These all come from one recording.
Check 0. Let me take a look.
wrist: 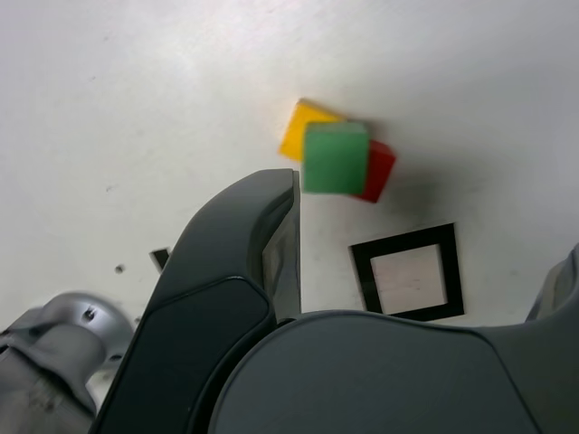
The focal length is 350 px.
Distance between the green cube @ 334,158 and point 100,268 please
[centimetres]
28.2

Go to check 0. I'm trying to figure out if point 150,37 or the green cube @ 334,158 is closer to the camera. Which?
green cube @ 334,158

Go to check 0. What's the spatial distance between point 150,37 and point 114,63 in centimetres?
3.9

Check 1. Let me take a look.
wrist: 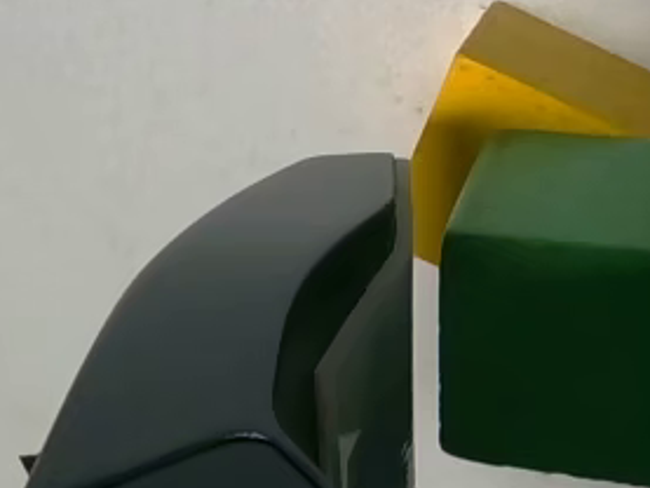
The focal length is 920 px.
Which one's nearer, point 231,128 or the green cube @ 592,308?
green cube @ 592,308

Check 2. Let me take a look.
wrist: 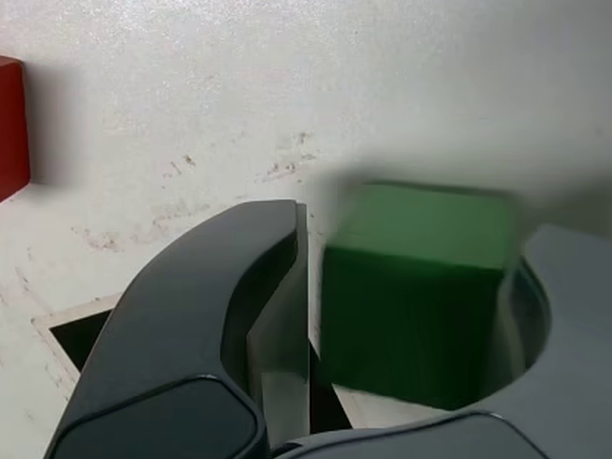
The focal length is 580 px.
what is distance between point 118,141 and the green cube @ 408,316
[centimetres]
10.9

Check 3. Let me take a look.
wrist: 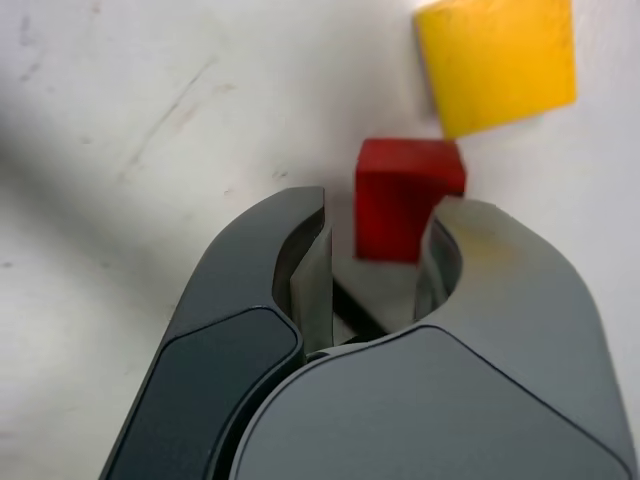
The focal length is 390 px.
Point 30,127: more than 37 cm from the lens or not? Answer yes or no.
No

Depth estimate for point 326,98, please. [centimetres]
16.4

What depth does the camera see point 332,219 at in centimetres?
19.5

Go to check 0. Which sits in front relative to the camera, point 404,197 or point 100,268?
point 404,197

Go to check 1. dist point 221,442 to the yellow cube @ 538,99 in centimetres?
9.2

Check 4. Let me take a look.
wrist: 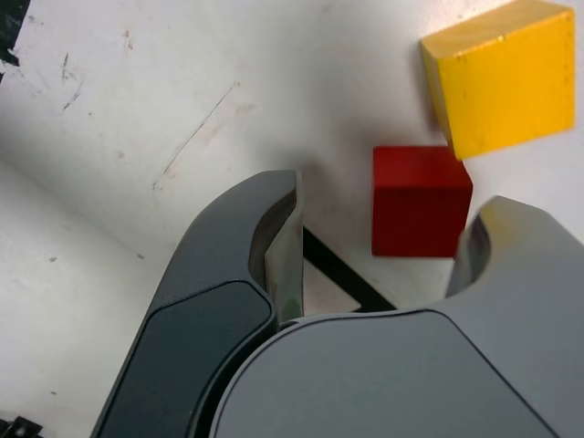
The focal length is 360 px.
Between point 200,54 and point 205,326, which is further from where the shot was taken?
point 200,54

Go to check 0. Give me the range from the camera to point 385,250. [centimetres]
32.6

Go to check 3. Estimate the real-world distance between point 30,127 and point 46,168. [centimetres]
2.2

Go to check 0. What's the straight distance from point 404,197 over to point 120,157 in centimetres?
25.3

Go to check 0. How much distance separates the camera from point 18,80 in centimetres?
29.7

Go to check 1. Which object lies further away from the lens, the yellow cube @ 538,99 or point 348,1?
point 348,1

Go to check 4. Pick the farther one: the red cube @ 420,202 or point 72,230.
point 72,230

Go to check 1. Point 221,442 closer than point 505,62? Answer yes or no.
Yes

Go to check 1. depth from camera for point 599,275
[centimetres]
11.5

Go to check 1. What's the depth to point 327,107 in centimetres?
20.6

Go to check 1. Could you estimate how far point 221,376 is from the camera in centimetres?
8.1

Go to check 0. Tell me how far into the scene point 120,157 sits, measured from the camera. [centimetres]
31.5

